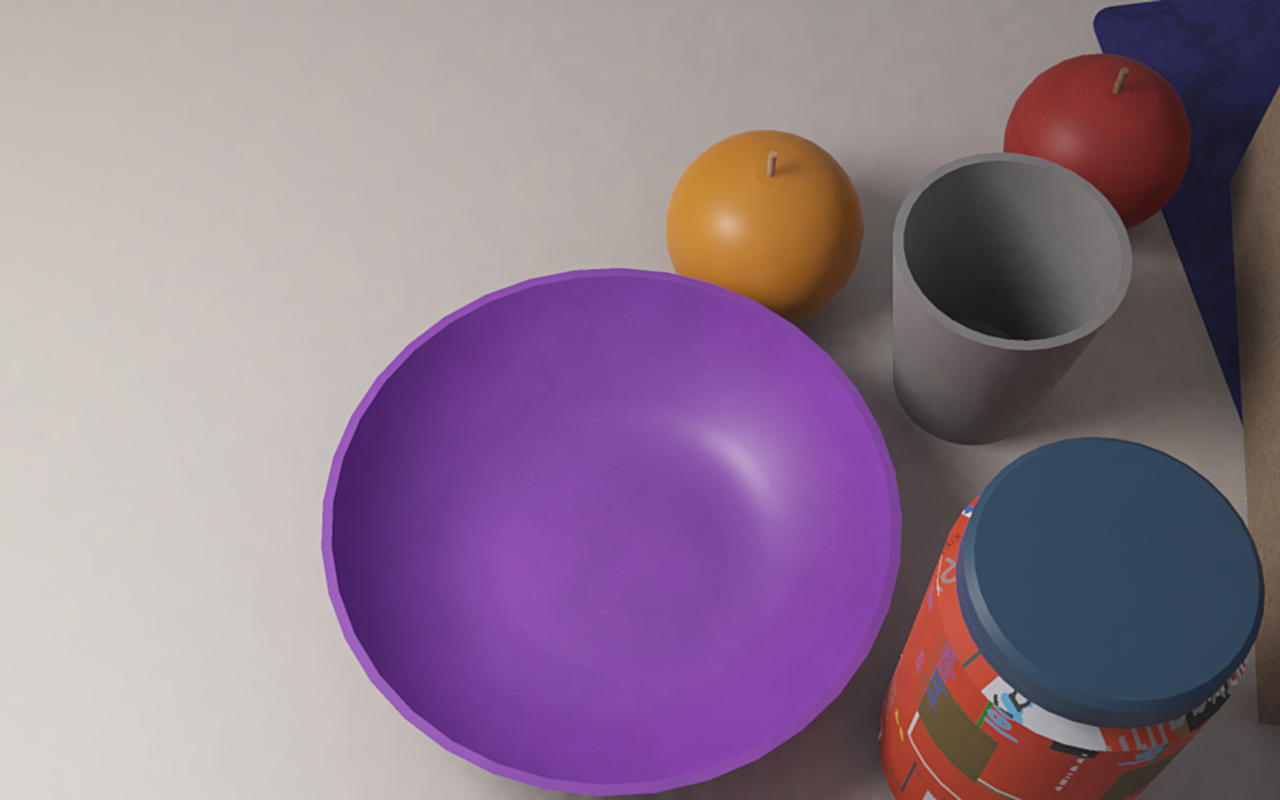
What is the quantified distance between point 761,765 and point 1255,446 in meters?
0.188

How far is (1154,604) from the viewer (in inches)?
14.55

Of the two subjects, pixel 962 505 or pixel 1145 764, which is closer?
pixel 1145 764

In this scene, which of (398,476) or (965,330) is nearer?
(965,330)

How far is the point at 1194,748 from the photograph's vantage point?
19.46 inches

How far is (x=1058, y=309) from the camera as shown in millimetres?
530

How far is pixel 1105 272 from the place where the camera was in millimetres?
497

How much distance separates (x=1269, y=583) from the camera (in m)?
0.501

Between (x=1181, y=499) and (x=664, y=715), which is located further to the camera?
(x=664, y=715)

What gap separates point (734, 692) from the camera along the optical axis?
490mm

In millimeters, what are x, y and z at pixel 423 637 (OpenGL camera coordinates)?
(-64, -70, -494)

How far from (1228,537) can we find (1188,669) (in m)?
0.034

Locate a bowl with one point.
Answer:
(611, 531)

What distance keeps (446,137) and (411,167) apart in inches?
0.70

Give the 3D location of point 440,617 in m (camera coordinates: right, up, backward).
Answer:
(-0.060, -0.065, -0.503)

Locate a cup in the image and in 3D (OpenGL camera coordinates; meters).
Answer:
[998,281], at (0.117, 0.039, -0.544)

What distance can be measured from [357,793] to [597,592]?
9.3 cm

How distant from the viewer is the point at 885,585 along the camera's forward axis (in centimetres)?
47.5

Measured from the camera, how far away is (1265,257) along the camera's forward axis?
0.542 metres
